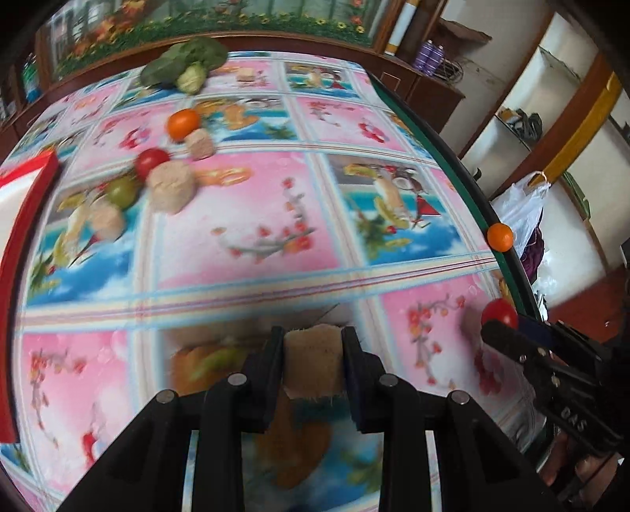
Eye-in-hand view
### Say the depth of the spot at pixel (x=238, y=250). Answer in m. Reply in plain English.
The depth is 0.151 m.

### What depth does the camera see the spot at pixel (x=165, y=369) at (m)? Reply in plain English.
Roughly 0.108 m.

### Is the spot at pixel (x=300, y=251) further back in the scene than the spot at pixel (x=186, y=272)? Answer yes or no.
yes

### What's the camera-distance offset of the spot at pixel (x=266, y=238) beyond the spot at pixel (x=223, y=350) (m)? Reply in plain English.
0.038 m behind.

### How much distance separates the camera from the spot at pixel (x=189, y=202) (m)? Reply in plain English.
Roughly 0.159 m.

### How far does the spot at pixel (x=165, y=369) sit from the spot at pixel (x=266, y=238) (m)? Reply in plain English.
It's about 0.105 m.

